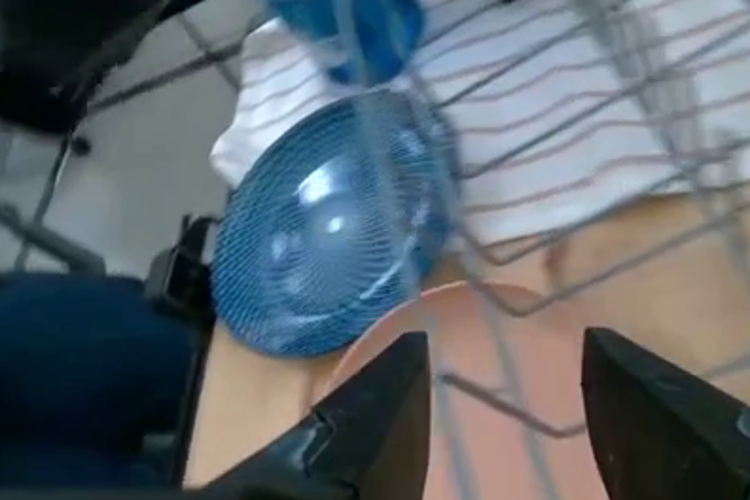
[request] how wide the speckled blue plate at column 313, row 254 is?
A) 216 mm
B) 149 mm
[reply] A
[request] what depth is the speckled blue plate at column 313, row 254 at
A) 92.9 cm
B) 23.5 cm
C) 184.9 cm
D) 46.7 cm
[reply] D
